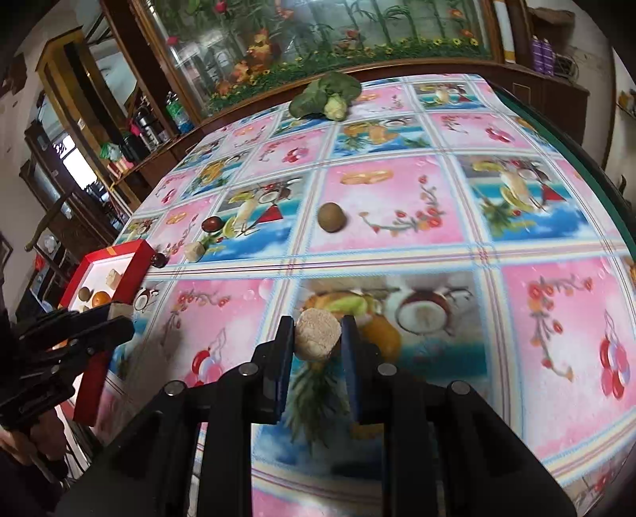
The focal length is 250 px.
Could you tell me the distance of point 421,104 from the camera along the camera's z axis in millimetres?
320

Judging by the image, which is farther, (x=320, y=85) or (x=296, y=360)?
(x=320, y=85)

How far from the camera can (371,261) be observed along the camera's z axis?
162mm

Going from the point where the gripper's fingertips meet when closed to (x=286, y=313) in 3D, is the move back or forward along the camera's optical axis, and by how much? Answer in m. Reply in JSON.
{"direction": "forward", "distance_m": 0.029}

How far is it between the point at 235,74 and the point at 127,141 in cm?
88.6

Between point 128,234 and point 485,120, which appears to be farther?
point 128,234

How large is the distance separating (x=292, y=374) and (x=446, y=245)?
129 mm

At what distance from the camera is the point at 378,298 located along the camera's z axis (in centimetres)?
14.3

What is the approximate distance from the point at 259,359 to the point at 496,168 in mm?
252

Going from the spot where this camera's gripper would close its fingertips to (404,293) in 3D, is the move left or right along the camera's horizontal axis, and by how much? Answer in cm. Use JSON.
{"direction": "right", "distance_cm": 5.2}

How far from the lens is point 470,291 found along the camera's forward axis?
0.123m

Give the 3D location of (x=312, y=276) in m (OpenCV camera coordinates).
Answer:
(-0.002, 0.010, 0.170)

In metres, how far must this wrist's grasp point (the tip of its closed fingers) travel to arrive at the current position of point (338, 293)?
0.034

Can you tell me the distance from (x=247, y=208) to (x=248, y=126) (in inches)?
14.00

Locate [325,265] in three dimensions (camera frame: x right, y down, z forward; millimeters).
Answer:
(7, 2, 172)

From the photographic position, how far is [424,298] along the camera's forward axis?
0.434 feet

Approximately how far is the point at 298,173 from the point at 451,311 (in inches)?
8.67

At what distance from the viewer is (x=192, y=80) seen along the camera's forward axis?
1.016 metres

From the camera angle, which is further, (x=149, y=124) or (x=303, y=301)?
(x=149, y=124)

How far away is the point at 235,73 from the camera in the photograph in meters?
0.965

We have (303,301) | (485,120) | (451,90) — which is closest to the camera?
(303,301)

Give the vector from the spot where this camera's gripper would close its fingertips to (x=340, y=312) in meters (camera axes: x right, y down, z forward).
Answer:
(0.014, -0.006, 0.016)

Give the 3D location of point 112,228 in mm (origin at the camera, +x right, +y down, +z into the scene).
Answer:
(-2976, -490, 2649)

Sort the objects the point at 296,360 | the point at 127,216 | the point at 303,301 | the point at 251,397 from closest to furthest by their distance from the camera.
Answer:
the point at 251,397, the point at 296,360, the point at 303,301, the point at 127,216

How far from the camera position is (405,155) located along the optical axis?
23.0 centimetres

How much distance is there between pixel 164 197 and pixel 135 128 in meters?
1.603

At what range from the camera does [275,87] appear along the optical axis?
1.018 m
